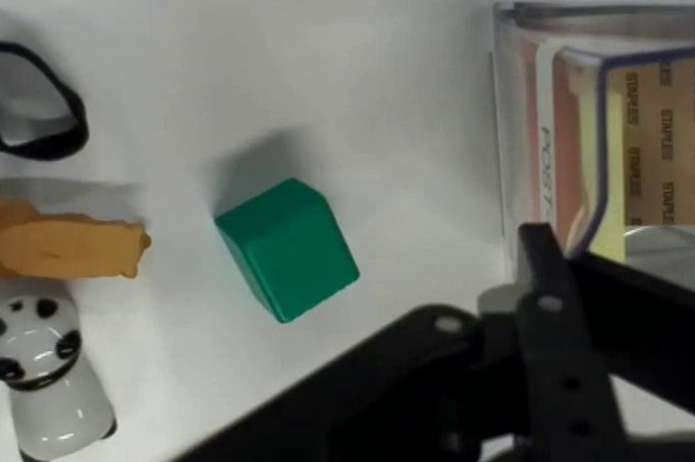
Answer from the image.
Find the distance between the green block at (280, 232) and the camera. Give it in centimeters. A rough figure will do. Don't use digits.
twenty-two centimetres
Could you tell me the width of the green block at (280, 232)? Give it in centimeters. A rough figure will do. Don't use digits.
three centimetres
